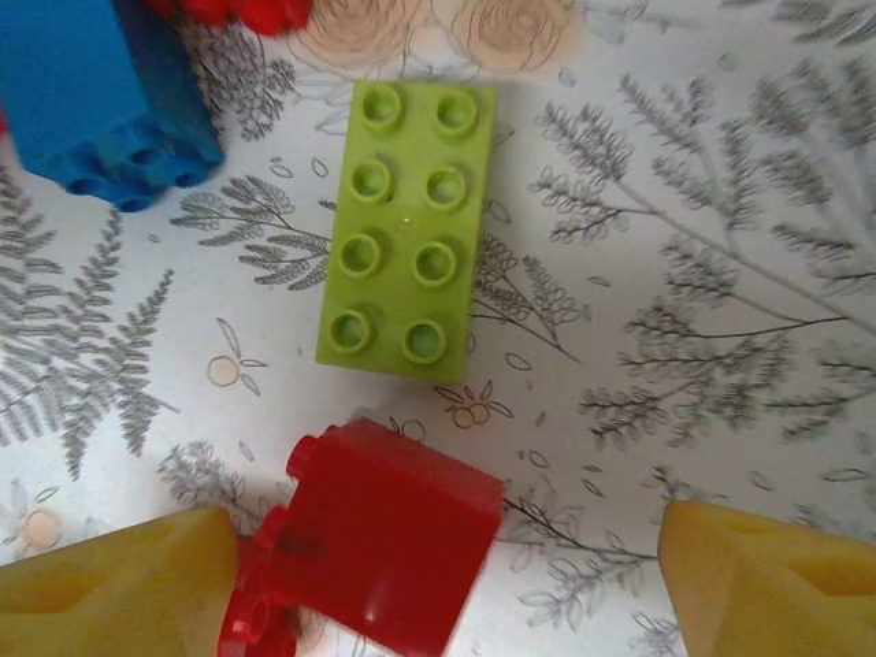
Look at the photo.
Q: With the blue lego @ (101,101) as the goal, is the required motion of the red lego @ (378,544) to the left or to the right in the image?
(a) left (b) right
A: a
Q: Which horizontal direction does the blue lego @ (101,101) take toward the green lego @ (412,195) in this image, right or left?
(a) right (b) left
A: a
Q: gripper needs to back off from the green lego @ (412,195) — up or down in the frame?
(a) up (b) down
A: b
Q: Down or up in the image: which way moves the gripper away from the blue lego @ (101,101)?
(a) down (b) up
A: a
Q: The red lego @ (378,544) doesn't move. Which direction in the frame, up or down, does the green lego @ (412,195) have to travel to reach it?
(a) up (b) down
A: b
